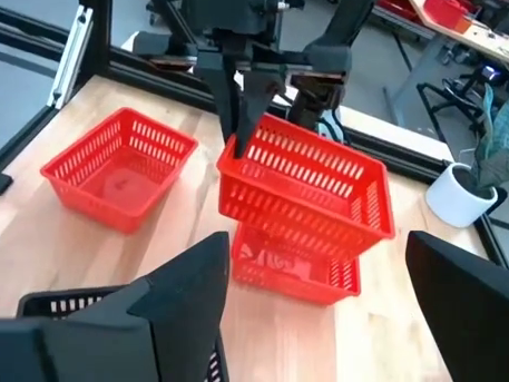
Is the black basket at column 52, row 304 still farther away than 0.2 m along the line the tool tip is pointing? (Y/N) N
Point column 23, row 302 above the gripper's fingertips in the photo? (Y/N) N
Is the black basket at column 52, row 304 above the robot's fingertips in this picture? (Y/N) N
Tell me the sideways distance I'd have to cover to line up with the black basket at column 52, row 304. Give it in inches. Left by 7.9 in
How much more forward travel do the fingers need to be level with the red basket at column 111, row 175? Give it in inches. 13.3 in
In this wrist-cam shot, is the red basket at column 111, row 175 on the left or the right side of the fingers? Left
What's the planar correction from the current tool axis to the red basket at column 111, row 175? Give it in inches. Left by 9.0 in, then down by 3.7 in
